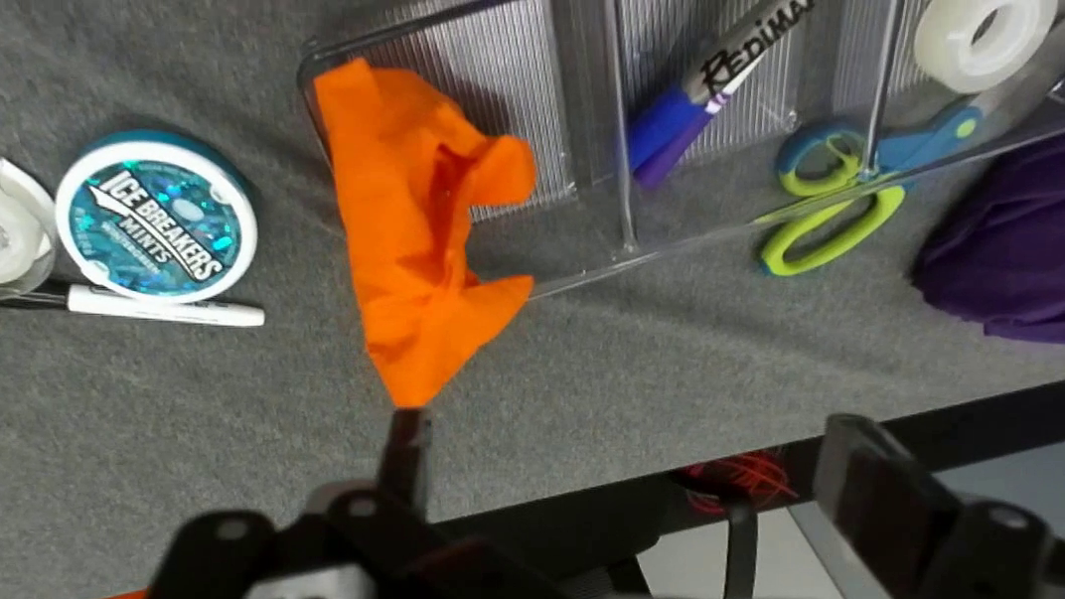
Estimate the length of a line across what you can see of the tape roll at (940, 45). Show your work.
Actual size ≈ 6.1 cm
Edges: (913, 47), (1038, 47)
Apparent size = 1038 - 913 = 125 px
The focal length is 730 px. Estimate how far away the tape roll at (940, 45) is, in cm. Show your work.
Depth = focal length · actual size / apparent size = 730 · 6.1 / 125 = 35.6 cm
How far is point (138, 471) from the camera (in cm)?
42.4
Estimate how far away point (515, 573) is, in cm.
9.2
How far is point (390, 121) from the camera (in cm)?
25.7
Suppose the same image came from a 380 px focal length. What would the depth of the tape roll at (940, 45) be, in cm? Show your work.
Depth = focal length · actual size / apparent size = 380 · 6.1 / 125 = 18.5 cm
